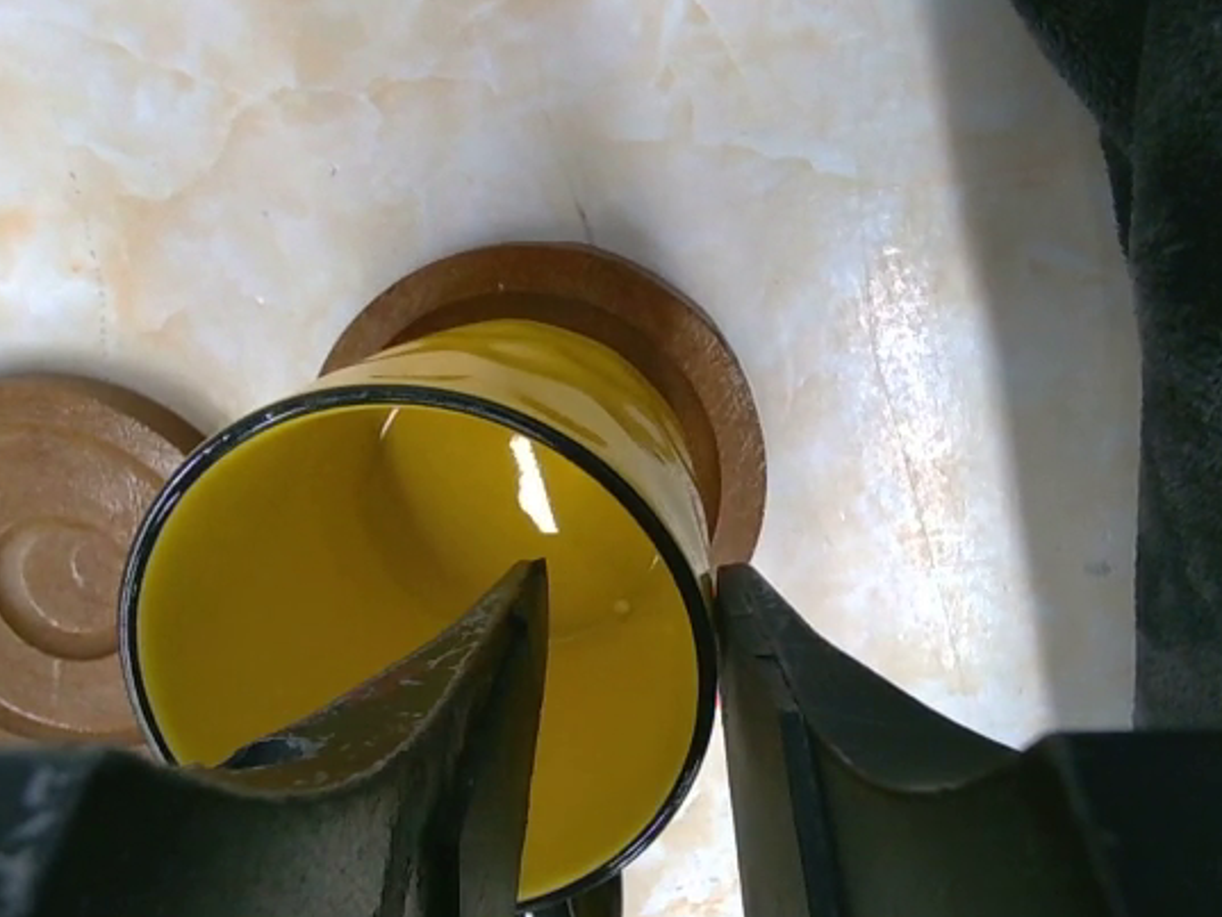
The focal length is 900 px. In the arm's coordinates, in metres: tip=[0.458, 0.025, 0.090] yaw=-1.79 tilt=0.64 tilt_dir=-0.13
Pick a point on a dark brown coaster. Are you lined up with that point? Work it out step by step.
Dark brown coaster: at (576, 287)
Spot straight below the gripper: (655, 466)
Error right in the image ≈ -0.017 m
Error up in the image ≈ 0.043 m
Image right, in the arm's axes = (cos(yaw), sin(yaw)) = (cos(-1.79), sin(-1.79)) = (-0.217, -0.976)
Image up, in the arm's axes = (-sin(yaw), cos(yaw)) = (0.976, -0.217)
Move = error right × image right + error up × image up = -0.017 × (-0.217, -0.976) + 0.043 × (0.976, -0.217) = (0.046, 0.007) m
New position = tip + move = (0.458, 0.025) + (0.046, 0.007) = (0.504, 0.032) m
Length of the move = √(0.046² + 0.007²) = 0.047 m
Lined up (within 0.02 m)? 0.047 ≥ 0.02, so no
